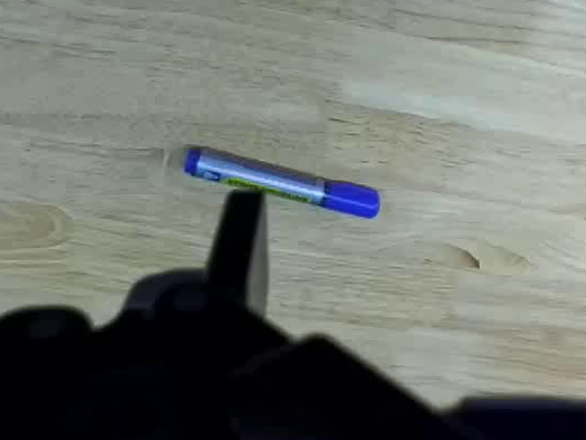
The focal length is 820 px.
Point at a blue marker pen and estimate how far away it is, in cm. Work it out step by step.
Location: (212, 165)
Edges: (184, 159), (378, 205)
Span in pixels = √((378 - 184)² + (205 - 159)²) = 199 px
Physical span ≈ 12.8 cm
Distance = focal length × physical span / span in pixels = 820 × 12.8 / 199 = 52.7 cm
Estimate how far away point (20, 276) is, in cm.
54.6
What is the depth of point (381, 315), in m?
0.580
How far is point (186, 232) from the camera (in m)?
0.546
